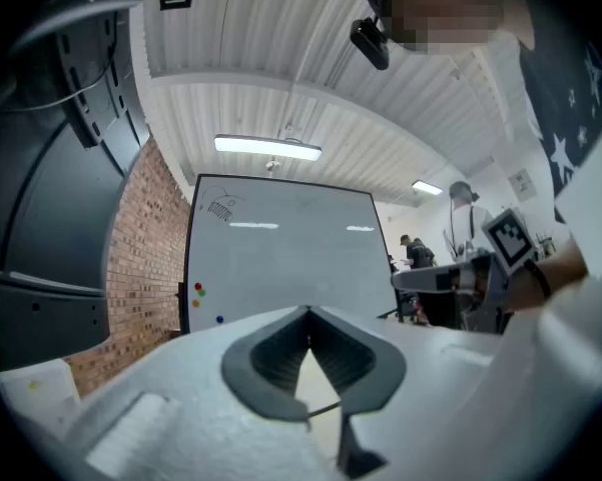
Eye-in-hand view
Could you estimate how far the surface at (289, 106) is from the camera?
About 132.1 centimeters.
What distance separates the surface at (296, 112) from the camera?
139.6 centimeters or so.
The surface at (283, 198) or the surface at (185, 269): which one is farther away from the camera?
The surface at (283, 198).
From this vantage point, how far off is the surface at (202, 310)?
It's about 51.1 centimeters away.
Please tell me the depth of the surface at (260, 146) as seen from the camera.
Close to 133.6 centimeters.
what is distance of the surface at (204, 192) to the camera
63.8 centimeters or so.
